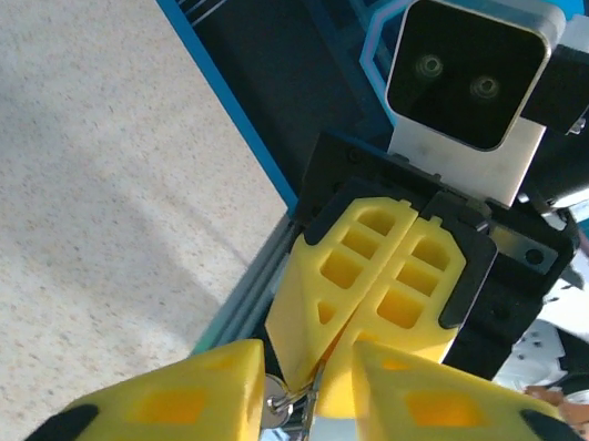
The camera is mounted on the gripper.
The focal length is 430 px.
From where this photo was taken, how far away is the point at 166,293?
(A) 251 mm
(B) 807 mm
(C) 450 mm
(C) 450 mm
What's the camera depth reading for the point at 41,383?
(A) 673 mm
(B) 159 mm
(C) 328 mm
(C) 328 mm
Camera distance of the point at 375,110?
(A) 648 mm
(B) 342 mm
(A) 648 mm
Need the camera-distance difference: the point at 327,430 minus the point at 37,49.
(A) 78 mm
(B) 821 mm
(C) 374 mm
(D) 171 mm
(D) 171 mm
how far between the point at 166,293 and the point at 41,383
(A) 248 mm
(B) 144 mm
(B) 144 mm
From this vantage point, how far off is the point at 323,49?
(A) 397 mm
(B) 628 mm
(B) 628 mm
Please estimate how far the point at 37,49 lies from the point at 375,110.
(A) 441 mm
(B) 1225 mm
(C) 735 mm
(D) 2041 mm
(A) 441 mm
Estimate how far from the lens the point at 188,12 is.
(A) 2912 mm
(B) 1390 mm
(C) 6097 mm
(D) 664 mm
(D) 664 mm
